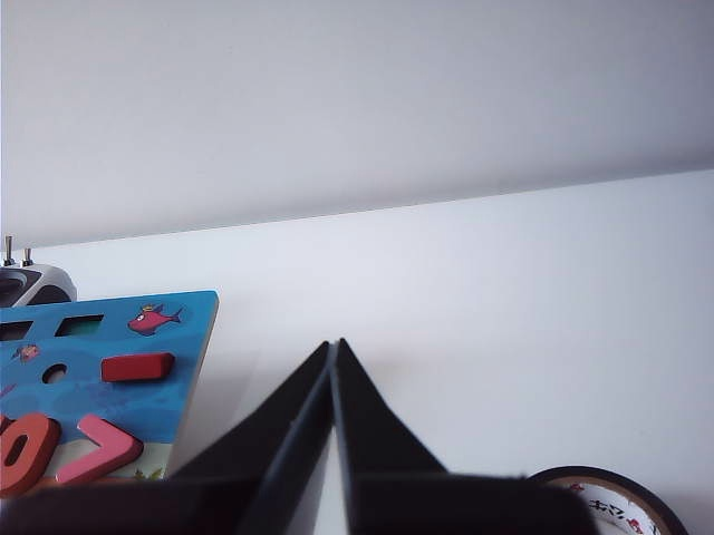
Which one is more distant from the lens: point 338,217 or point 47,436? Point 338,217.
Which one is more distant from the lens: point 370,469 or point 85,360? Point 85,360.
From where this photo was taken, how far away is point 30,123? About 525 mm.
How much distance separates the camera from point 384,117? About 508 mm.
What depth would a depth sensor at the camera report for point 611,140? About 509 mm.
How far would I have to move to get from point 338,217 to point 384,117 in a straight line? About 111 mm.
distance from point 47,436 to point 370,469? About 216 mm.
